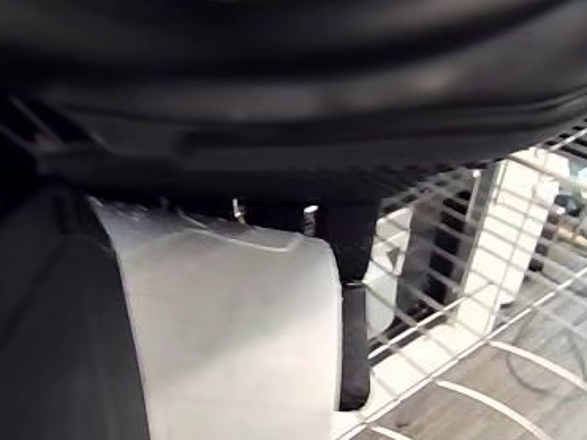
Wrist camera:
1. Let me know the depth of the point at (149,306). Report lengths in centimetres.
The point at (149,306) sits about 7.3 centimetres away.
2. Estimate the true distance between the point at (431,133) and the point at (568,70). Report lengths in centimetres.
~1.9 centimetres
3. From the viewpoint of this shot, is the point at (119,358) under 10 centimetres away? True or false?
true
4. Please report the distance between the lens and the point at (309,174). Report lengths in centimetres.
I'd estimate 9.0 centimetres.
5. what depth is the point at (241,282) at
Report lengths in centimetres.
Roughly 8.1 centimetres from the viewpoint.
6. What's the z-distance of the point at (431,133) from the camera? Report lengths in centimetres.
The depth is 7.2 centimetres.
